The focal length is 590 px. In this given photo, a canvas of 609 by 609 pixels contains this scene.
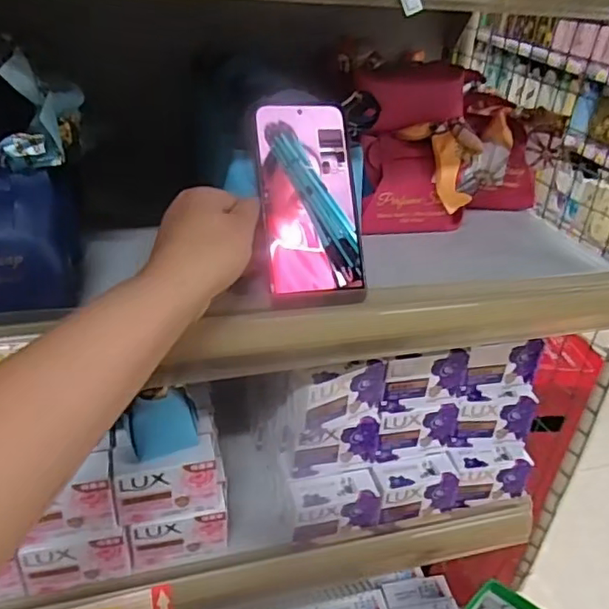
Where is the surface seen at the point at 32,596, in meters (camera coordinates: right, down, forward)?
(-0.252, 0.270, 0.546)

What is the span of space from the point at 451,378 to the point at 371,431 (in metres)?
0.098

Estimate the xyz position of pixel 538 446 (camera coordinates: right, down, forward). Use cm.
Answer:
(27.0, 16.4, 68.2)

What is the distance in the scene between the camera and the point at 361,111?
487 millimetres

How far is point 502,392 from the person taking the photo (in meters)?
0.637

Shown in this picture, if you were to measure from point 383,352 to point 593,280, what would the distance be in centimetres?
19.6

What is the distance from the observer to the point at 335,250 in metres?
0.453

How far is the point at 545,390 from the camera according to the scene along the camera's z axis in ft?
2.164

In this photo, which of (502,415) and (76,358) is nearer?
(76,358)

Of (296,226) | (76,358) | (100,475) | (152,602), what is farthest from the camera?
(152,602)

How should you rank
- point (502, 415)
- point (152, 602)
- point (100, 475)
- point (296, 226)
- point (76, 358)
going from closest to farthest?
point (76, 358) → point (296, 226) → point (100, 475) → point (152, 602) → point (502, 415)

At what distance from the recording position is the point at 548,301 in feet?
1.785

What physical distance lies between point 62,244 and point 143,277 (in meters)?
0.111

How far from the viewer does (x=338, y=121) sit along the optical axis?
461 millimetres

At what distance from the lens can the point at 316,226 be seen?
1.480ft

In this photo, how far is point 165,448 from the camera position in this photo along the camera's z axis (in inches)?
20.59

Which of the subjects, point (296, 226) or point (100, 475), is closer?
point (296, 226)

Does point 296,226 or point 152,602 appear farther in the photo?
point 152,602

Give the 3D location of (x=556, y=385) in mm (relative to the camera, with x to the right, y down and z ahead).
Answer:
(274, 88, 640)

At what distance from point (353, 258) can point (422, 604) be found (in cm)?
60.5

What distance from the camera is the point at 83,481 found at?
19.69 inches

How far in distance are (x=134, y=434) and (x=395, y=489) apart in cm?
27.2

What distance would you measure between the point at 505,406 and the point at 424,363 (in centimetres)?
12.5
